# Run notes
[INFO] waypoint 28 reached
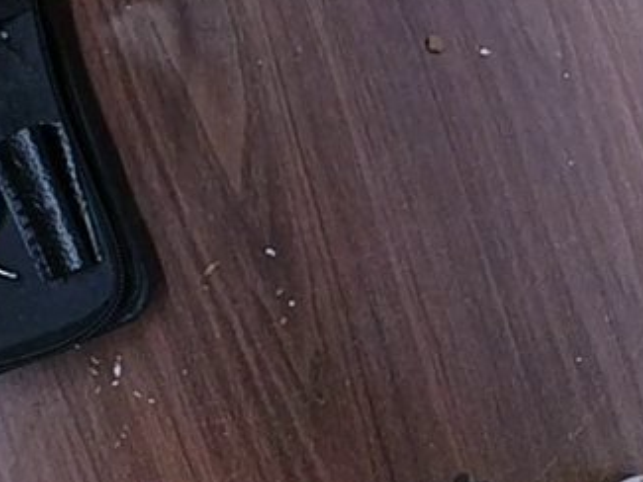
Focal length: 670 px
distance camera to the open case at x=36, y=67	23 cm
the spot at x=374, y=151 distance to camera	29 cm
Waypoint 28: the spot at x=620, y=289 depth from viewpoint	33 cm
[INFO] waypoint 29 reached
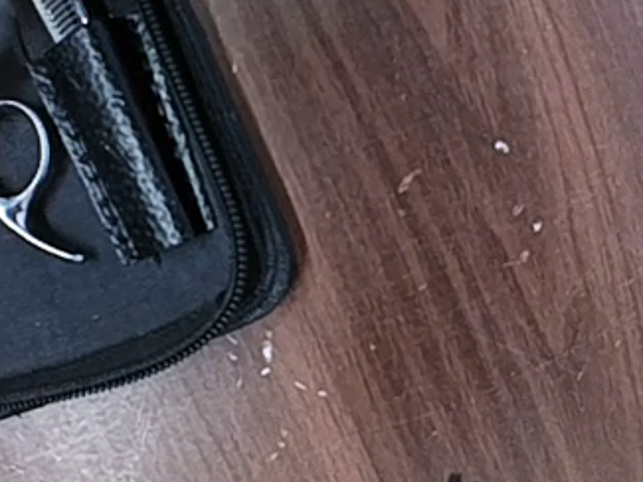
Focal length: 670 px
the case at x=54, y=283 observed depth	15 cm
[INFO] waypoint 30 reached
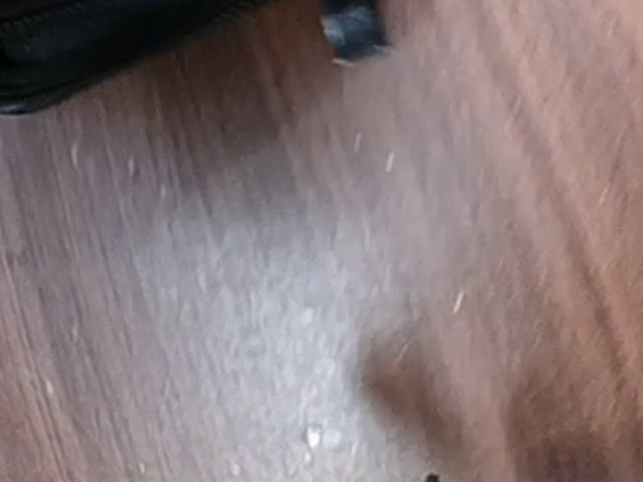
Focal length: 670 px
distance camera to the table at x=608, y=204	10 cm
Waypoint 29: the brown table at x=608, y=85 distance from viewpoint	16 cm
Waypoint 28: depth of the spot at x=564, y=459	30 cm
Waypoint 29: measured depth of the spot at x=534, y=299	16 cm
